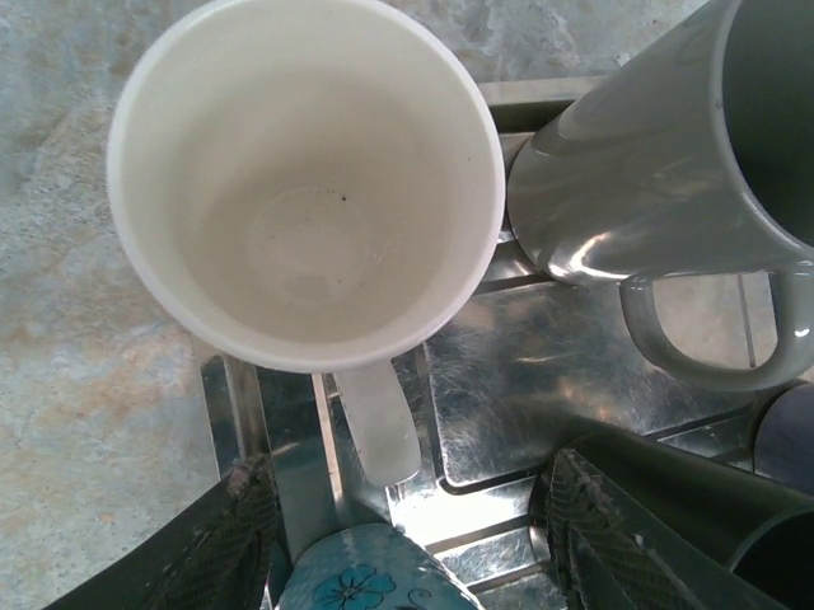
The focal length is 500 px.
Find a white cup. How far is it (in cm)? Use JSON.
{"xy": [305, 192], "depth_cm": 19.1}
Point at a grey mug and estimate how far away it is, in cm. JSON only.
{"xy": [662, 139], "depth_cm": 13.0}
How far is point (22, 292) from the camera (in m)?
0.179
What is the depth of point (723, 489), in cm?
15.5
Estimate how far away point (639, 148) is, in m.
0.139
